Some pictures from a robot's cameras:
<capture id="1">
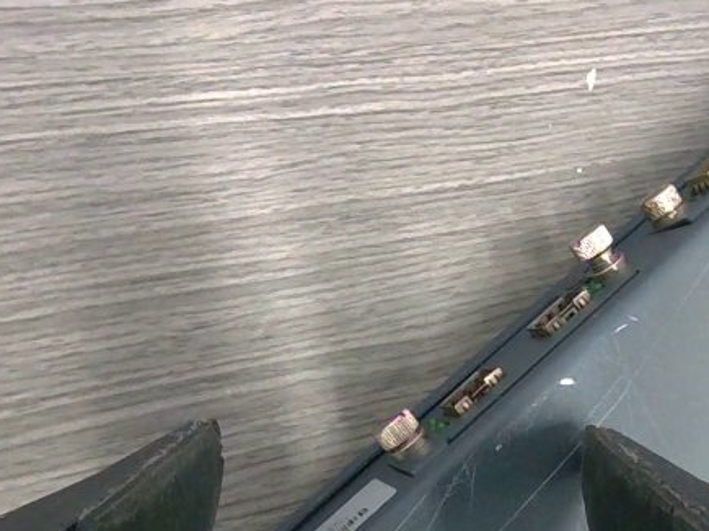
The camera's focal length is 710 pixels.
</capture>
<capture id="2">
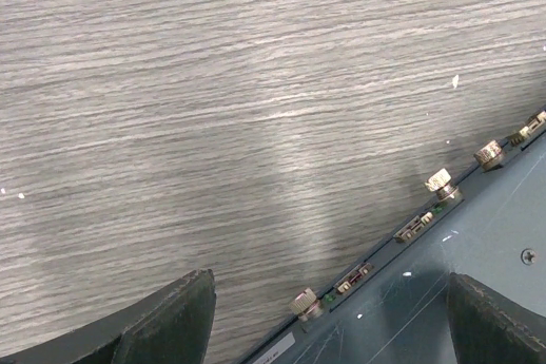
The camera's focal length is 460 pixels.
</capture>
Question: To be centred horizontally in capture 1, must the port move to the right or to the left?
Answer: left

